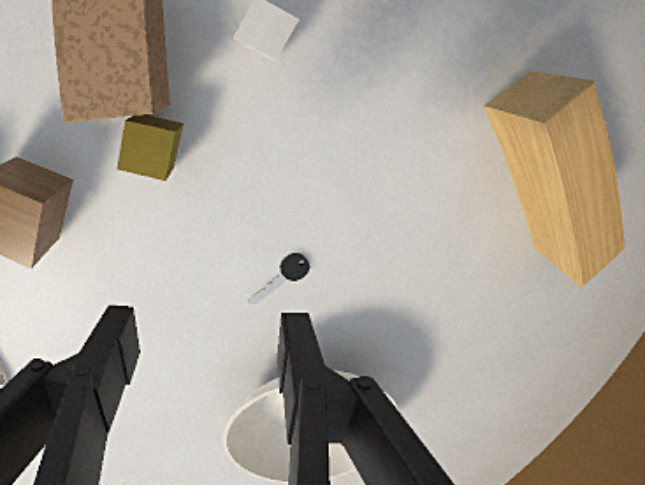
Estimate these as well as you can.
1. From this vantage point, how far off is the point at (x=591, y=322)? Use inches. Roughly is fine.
14 inches
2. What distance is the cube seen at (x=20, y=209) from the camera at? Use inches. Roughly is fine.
7 inches
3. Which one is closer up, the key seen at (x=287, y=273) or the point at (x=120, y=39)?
the point at (x=120, y=39)
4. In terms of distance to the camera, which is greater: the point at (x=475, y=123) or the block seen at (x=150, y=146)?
the point at (x=475, y=123)
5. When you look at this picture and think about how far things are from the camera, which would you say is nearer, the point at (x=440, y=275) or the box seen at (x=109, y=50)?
the box seen at (x=109, y=50)
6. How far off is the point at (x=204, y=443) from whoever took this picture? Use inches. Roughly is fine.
13 inches
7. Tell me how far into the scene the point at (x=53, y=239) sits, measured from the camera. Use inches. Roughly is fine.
8 inches
